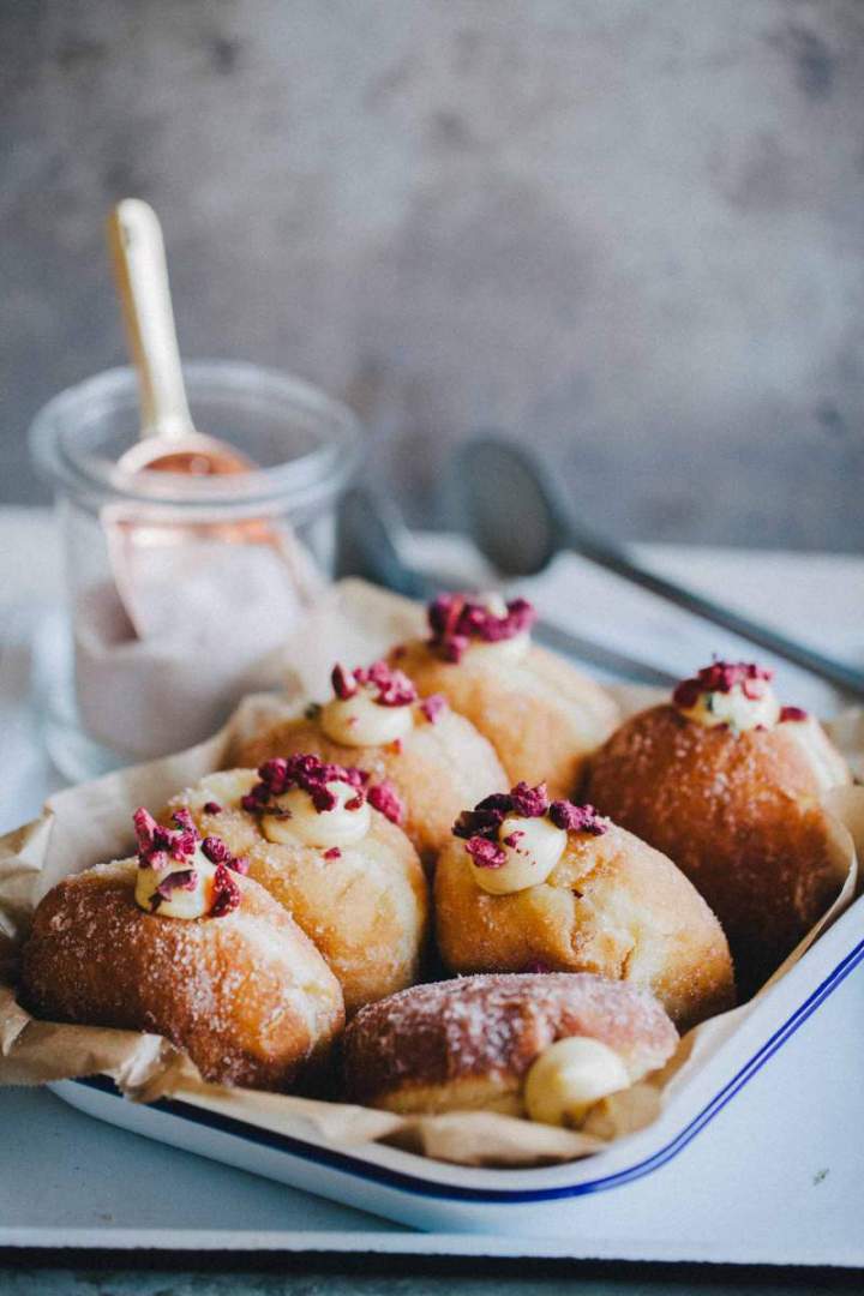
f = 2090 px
> Determine whether the doughnut at pixel [507, 1045] or the spoon bowl at pixel [507, 504] is closer to the camera.
the doughnut
> Determine whether the spot at pixel [322, 737] or the copper scoop is closer to the camera.
the spot at pixel [322, 737]
> what is distance of the spot at pixel [809, 159] to the camera
67.8 cm
> Depth estimate for the glass jar, please.
60.6 cm
> Say whether the metal spoon at pixel [390, 571] is located less than 120 cm from the camera that shot this.
yes
> I want to know how far the spot at pixel [497, 34] is from the camera.
65.7 cm
